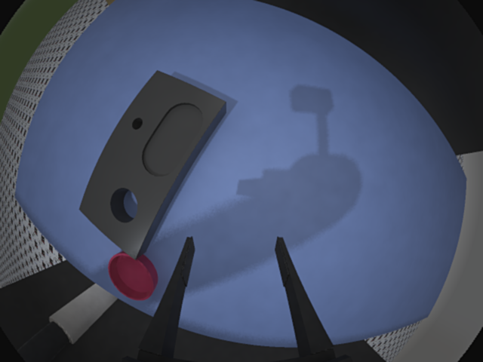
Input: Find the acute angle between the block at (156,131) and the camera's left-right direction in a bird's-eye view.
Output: 59 deg.
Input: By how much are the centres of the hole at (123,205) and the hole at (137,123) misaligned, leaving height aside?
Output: 95 mm.
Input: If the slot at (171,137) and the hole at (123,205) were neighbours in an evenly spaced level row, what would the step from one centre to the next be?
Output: 94 mm.
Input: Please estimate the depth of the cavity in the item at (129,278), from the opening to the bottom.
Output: 18 mm.
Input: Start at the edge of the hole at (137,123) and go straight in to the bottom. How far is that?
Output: 17 mm.
